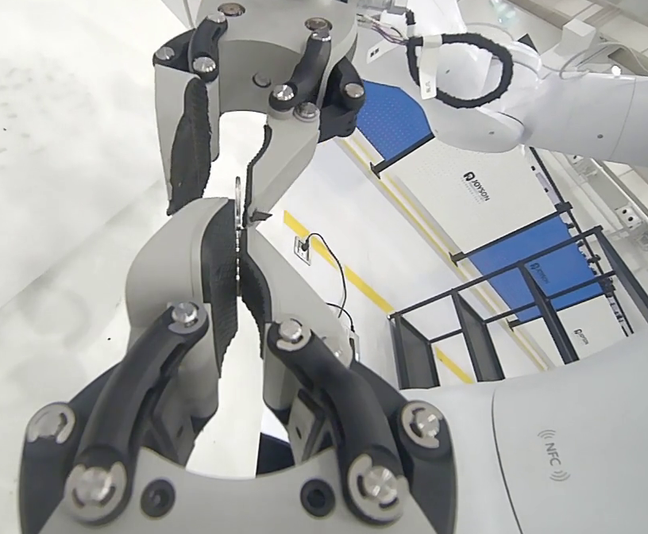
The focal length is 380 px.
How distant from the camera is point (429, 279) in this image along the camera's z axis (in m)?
3.627

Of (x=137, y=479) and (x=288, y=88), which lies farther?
(x=288, y=88)

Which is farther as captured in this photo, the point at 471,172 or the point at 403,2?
the point at 471,172

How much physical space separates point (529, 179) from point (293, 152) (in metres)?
4.111

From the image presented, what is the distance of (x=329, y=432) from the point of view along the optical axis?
0.074 metres

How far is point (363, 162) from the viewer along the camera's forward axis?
3455 mm

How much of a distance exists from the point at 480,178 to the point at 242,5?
3.921 meters

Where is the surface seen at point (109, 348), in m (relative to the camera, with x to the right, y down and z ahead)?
(-0.140, 0.056, 0.233)

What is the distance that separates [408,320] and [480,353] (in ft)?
1.884

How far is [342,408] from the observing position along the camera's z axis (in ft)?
0.241

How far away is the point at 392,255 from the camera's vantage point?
10.104ft

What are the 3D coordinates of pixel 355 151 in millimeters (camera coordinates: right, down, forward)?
(280, -1028, 3411)

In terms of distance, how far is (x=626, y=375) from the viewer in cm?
34.0

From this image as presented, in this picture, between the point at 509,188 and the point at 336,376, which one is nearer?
the point at 336,376

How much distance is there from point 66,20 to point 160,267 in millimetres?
379

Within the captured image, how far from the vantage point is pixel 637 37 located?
4.832m

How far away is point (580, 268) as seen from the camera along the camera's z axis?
3163 millimetres
